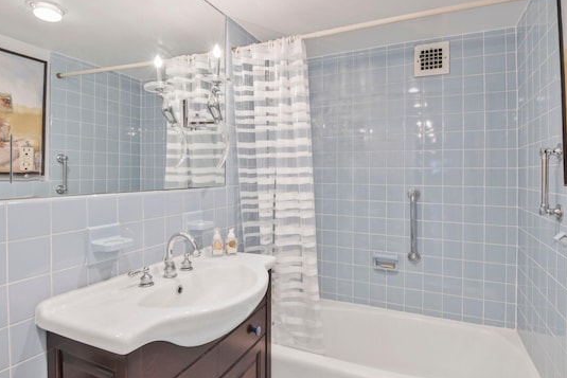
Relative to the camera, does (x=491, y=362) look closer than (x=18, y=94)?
No

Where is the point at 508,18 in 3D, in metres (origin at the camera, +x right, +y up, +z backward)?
(1.35, 1.03, -1.94)

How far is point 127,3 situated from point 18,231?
1034 millimetres

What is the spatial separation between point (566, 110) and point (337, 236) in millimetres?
1610

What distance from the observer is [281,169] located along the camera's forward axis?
1962 mm

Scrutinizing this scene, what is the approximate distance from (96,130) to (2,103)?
318 millimetres

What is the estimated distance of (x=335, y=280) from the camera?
256cm

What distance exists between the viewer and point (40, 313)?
3.17 feet

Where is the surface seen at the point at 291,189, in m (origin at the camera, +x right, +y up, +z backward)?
(0.05, 0.00, -1.97)

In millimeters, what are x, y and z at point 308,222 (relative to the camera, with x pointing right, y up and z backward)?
(151, -200, -1952)

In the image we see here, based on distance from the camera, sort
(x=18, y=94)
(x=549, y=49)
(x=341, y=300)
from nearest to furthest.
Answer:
(x=18, y=94)
(x=549, y=49)
(x=341, y=300)

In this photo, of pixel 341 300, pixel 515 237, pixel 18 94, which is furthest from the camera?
pixel 341 300

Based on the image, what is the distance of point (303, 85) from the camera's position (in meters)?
1.92

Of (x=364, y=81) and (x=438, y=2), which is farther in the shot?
(x=364, y=81)

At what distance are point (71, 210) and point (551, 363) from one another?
207 centimetres

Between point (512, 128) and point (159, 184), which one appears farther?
point (512, 128)

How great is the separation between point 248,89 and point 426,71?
1225 mm

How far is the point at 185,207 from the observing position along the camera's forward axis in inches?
62.8

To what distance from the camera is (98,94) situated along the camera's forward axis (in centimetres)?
123

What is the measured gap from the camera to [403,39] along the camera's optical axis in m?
2.22

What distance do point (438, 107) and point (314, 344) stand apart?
5.71 feet

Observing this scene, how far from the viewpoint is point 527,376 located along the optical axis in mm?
1675

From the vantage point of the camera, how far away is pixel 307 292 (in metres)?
1.98
